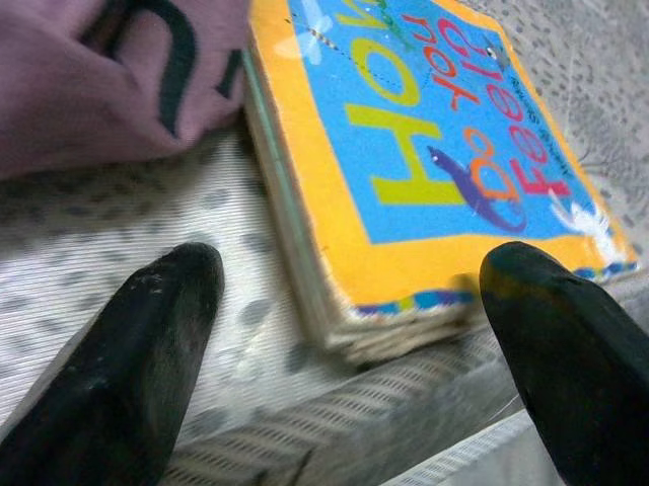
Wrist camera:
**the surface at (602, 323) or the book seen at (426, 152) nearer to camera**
surface at (602, 323)

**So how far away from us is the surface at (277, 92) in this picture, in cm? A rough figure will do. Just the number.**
11

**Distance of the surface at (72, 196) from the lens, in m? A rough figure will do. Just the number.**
0.10

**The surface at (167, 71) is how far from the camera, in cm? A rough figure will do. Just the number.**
8

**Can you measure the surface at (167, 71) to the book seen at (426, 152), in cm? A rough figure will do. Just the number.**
8

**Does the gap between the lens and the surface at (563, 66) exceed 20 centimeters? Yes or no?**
Yes.

